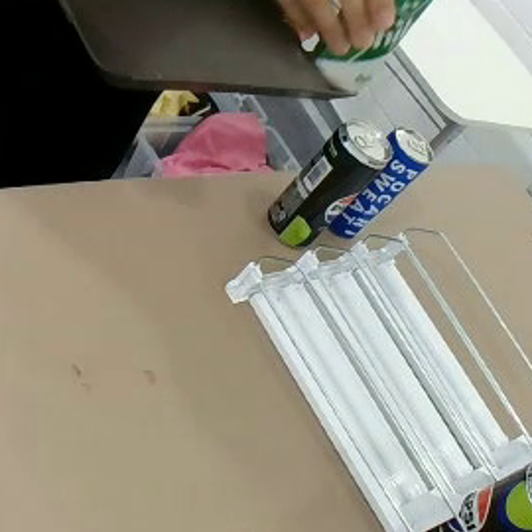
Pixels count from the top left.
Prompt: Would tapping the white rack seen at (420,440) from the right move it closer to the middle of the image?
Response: yes

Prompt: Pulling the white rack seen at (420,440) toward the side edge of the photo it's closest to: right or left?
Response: right

